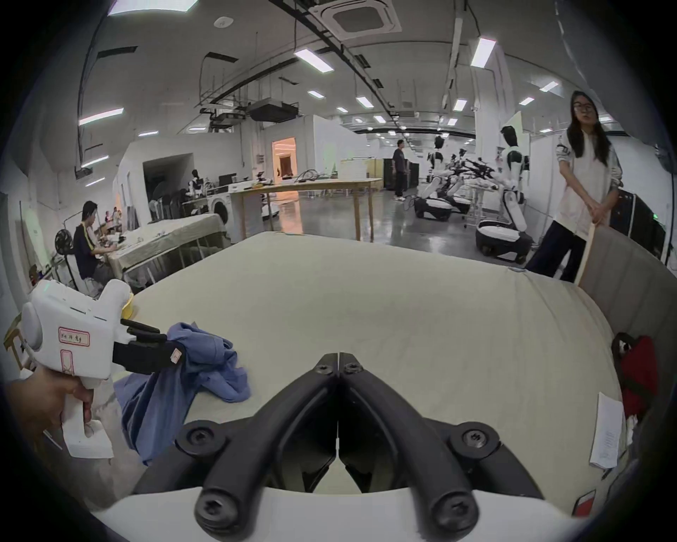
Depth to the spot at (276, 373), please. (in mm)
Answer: 363 millimetres
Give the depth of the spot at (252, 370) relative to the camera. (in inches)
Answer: 14.5 inches
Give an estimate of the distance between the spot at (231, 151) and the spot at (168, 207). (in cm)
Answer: 309.9 centimetres
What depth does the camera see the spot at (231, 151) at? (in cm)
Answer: 591.5 centimetres
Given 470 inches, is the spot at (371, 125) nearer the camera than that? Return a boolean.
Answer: true
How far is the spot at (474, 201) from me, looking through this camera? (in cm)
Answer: 348.0 centimetres
